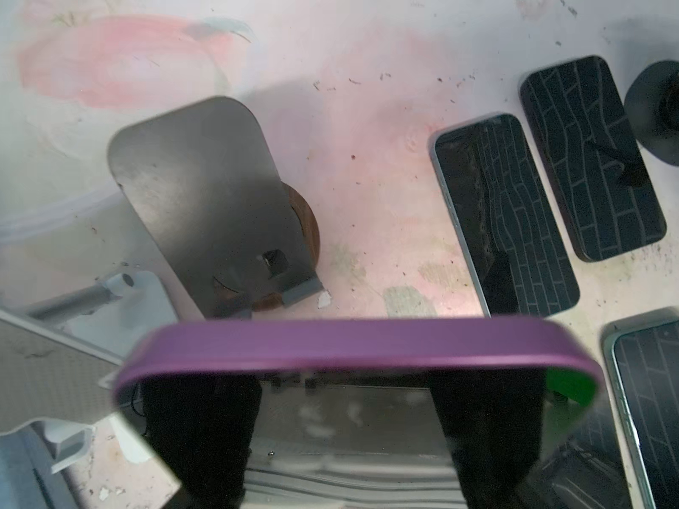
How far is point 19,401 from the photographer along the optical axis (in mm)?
122

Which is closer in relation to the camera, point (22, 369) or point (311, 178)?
point (22, 369)

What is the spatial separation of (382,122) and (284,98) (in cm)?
8.1

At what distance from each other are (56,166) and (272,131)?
0.164 m

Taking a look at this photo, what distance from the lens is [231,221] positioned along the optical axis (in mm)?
147

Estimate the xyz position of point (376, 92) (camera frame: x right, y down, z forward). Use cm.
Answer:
(3.0, -12.1, 24.1)

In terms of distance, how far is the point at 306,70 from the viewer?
0.245 metres

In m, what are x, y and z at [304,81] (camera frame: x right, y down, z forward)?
(-0.028, -0.129, 0.243)

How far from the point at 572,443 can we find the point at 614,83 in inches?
10.33

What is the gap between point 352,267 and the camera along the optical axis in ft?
0.705

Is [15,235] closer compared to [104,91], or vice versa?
[15,235]

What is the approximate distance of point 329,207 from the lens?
0.224 m

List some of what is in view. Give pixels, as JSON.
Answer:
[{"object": "phone", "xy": [353, 348]}]

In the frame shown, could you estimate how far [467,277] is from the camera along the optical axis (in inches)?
8.35

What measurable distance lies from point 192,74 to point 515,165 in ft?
0.868

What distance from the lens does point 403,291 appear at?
21.1 cm

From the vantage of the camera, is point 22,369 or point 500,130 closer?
point 22,369

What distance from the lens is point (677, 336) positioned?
0.193 meters
